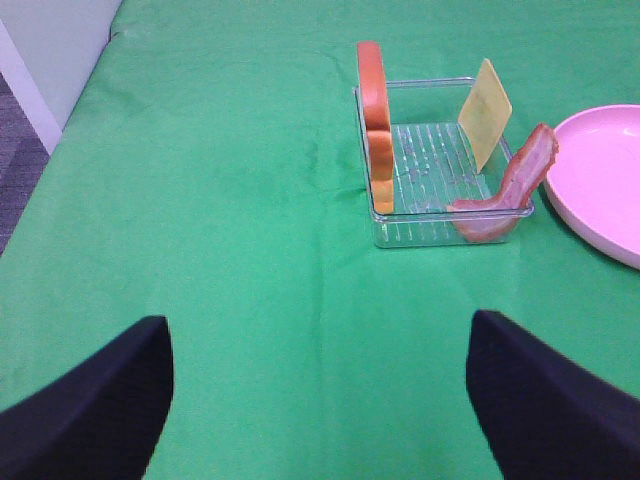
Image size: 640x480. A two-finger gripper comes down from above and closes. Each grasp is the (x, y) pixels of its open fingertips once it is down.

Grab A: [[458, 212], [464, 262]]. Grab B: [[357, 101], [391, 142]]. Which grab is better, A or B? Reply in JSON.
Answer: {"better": "A", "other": "finger_hits_object"}

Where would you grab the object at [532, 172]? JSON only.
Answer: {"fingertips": [[455, 146], [561, 165]]}

